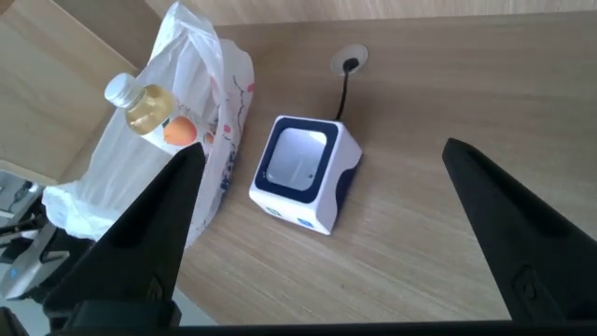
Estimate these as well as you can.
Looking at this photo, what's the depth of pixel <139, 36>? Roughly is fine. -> 72 cm
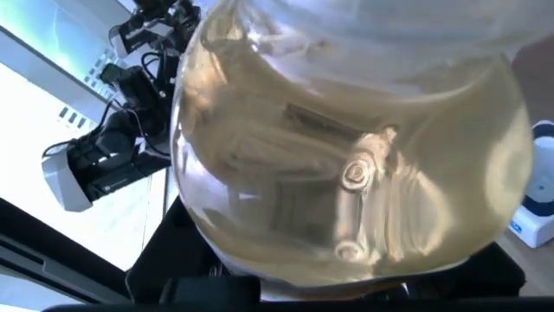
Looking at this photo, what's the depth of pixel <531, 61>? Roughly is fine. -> 46 cm
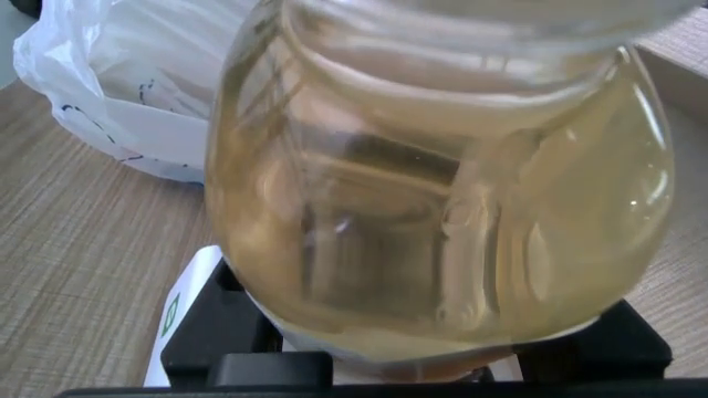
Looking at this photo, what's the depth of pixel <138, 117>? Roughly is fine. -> 21 cm
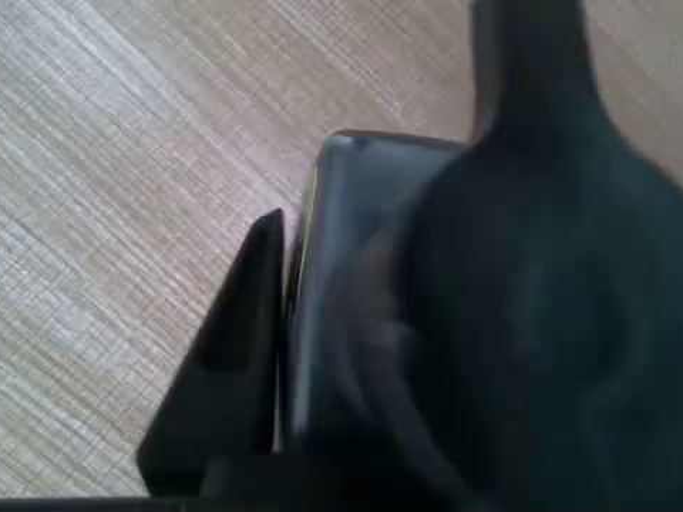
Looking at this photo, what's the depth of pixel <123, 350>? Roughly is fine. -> 14 cm
